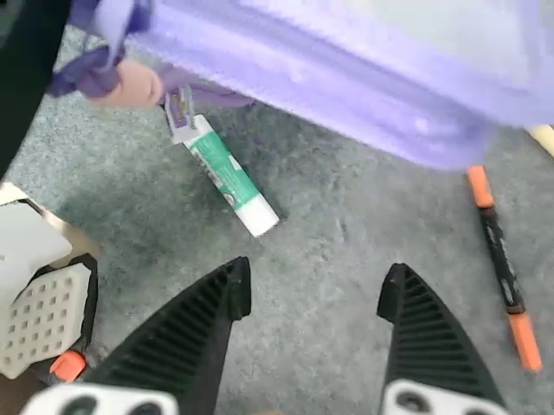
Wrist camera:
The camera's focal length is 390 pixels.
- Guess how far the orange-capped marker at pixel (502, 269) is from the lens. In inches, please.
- Relative to the camera, the orange-capped marker at pixel (502, 269) sits at a depth of 9.7 in.
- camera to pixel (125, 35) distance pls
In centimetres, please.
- Looking through the camera, pixel (125, 35) is about 9.4 cm away.
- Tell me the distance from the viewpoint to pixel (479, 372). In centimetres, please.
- Pixel (479, 372) lies at roughly 8.3 cm from the camera.
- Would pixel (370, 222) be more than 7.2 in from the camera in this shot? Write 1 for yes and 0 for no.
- 1
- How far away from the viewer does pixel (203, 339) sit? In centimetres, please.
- Seen from the camera, pixel (203, 339) lies at a depth of 9.2 cm.
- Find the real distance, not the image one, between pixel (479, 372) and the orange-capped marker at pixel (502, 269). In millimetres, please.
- Measured in 3D, the distance from pixel (479, 372) to the orange-capped marker at pixel (502, 269) is 188 mm.
